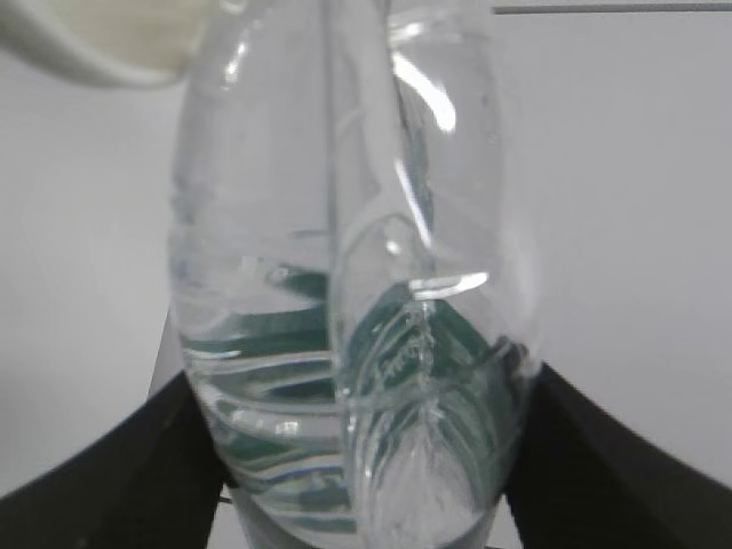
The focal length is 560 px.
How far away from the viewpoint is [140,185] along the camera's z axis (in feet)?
1.356

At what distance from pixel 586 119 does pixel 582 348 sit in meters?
0.157

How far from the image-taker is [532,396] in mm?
95

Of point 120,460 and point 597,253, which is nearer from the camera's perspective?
point 120,460

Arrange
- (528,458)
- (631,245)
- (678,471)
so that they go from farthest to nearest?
(631,245) > (528,458) > (678,471)

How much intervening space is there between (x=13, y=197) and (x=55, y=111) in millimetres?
59

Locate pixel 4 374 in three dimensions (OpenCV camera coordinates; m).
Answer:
(-0.196, 0.065, 0.304)

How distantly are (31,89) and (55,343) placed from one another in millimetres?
147

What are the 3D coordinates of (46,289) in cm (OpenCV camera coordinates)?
(-18.8, 2.1, 33.1)

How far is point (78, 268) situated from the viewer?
355 millimetres

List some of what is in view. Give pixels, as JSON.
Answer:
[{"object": "green label", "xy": [299, 320]}]

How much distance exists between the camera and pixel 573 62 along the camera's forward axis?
1.278 ft

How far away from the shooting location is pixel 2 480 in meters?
0.306

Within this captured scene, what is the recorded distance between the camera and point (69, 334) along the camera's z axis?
0.351 meters

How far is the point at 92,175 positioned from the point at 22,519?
0.340m

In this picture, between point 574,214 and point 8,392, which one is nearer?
point 8,392

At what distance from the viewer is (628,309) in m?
0.380

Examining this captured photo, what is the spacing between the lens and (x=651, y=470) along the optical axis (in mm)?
73
